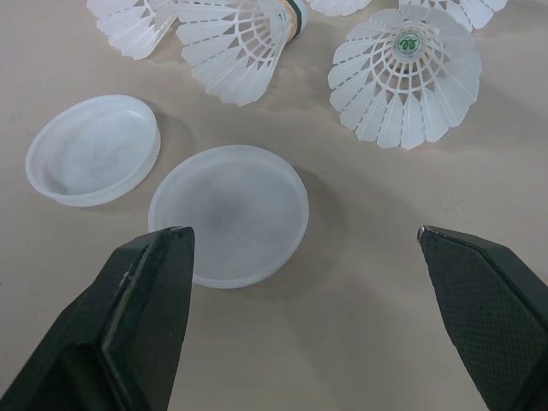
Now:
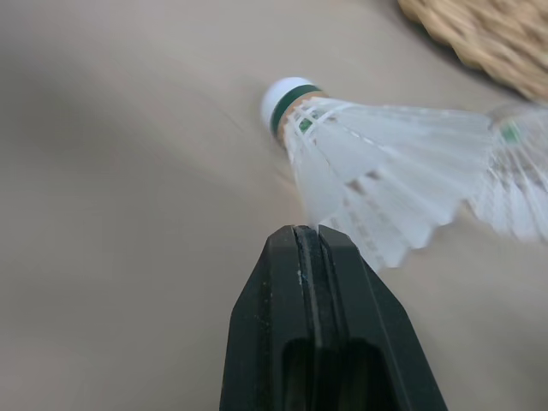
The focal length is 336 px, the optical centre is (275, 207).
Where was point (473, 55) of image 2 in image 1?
out of view
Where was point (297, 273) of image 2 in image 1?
on the gripper
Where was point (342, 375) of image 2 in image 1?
on the gripper
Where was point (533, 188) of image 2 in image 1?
out of view
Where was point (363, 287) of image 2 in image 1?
on the gripper
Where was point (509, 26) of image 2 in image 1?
out of view
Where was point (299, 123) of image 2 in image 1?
out of view
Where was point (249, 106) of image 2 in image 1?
out of view
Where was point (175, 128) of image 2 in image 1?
out of view
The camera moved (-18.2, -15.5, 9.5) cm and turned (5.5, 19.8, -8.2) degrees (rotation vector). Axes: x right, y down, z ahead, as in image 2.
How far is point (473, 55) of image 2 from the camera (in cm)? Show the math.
Same point in image 1: out of view, so can't triangulate
Depth by eye ≈ 22.7 cm
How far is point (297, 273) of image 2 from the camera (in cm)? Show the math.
Same point in image 1: it moves with the camera, so can't triangulate
Depth by eye ≈ 6.7 cm
